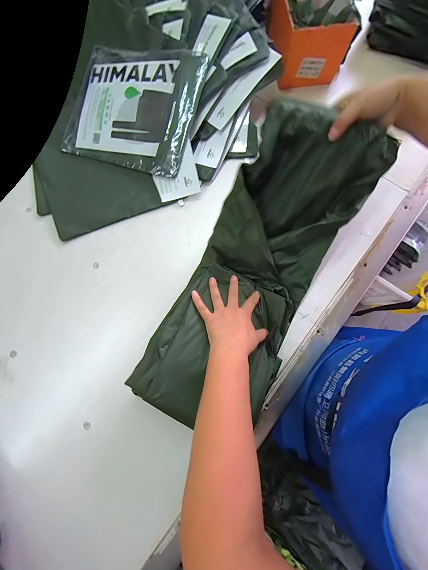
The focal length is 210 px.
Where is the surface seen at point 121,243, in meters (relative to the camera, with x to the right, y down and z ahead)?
(-0.215, -0.096, 0.497)

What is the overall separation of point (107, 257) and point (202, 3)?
606mm

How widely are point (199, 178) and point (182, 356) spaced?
0.40 meters

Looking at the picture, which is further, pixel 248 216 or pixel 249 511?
pixel 248 216

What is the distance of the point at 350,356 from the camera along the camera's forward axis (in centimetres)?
36.3

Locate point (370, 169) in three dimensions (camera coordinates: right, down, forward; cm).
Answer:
(25.2, -18.5, 34.5)

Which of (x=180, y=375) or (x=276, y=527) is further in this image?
(x=276, y=527)

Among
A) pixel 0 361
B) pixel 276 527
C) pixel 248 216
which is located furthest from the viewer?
pixel 276 527

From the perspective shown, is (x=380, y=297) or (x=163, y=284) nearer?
(x=163, y=284)

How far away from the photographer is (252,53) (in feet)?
1.53

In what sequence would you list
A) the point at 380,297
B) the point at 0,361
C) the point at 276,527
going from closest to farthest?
the point at 0,361
the point at 276,527
the point at 380,297

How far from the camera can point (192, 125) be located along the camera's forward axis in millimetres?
493

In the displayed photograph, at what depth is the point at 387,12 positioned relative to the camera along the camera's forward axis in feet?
1.83

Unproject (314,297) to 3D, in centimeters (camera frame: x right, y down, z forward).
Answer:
(21.8, 2.8, 46.7)

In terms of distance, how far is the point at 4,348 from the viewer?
1.504 ft

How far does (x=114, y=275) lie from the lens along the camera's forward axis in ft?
1.60

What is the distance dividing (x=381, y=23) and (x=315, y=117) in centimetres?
56.3

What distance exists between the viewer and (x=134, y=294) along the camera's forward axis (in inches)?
18.96

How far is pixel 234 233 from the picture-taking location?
1.383ft

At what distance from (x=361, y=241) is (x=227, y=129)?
0.41 meters

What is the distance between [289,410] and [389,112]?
1.888 feet

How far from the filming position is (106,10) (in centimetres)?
51.7

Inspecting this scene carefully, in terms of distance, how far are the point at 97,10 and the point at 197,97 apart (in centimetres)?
35.3
